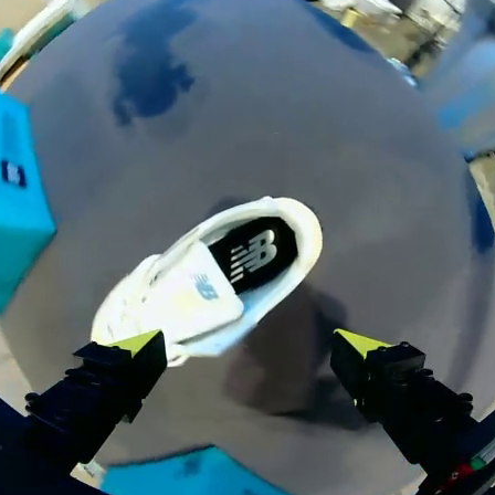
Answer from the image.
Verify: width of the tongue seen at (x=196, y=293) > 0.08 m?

No

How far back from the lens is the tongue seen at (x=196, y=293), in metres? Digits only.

0.169

